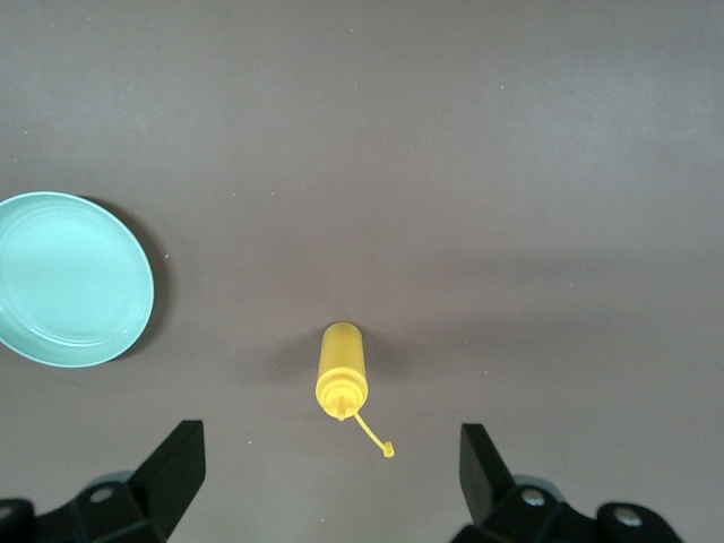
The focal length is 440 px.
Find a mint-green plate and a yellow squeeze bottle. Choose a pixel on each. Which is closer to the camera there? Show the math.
Mint-green plate: at (76, 279), depth ≈ 49.6 cm
Yellow squeeze bottle: at (343, 389), depth ≈ 38.4 cm
Depths: 38.4 < 49.6
Closer: yellow squeeze bottle
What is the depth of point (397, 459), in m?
0.57
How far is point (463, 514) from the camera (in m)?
0.60
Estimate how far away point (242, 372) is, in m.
0.54
